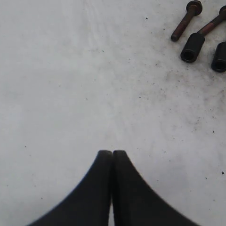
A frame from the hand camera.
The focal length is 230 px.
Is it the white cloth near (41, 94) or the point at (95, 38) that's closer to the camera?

The white cloth near (41, 94) is closer to the camera.

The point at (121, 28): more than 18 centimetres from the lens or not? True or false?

True.

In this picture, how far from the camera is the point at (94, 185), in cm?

Around 8.3 centimetres.

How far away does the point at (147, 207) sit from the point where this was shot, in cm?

About 7.1 centimetres.

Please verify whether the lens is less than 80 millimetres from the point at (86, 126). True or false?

False.

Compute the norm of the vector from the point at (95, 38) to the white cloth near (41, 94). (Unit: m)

It comes to 0.092 metres.

